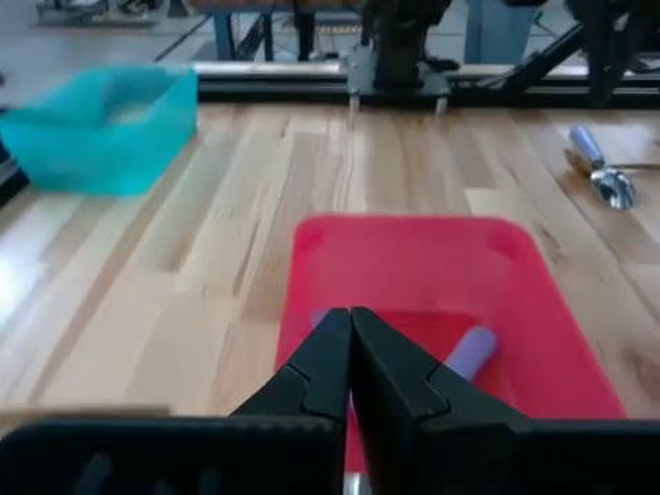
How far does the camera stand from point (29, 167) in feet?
1.269

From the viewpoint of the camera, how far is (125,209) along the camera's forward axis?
1.252ft

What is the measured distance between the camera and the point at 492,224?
255 mm

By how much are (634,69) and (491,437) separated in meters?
0.715

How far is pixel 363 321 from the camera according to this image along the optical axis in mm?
95

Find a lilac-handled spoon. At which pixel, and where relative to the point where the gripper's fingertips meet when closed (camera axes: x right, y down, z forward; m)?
(597, 173), offset (0.239, -0.087, 0.306)

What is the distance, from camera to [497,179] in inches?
16.80

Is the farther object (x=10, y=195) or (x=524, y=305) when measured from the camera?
(x=10, y=195)

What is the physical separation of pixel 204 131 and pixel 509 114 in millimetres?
369

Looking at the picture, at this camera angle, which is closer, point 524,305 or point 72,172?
point 524,305

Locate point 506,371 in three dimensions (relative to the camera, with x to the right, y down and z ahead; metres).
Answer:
(0.098, 0.069, 0.249)

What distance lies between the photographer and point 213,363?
25.5 centimetres

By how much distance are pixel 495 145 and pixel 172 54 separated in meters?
4.023

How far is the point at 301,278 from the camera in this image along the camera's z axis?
0.240 metres

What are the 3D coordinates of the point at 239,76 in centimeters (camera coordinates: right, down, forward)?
(-12.6, -23.9, 61.8)

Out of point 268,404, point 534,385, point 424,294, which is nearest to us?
point 268,404

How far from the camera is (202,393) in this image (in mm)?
239

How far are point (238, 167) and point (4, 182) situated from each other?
0.692 ft
